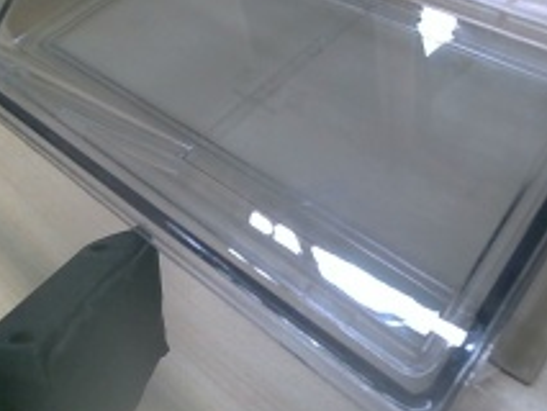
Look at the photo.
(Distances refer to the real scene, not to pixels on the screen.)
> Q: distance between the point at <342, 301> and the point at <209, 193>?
2.6 inches
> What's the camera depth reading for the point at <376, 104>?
8.5 inches
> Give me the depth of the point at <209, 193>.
8.1 inches
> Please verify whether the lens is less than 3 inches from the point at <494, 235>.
no
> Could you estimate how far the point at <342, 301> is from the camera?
6.6 inches
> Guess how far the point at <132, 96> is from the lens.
9.7 inches
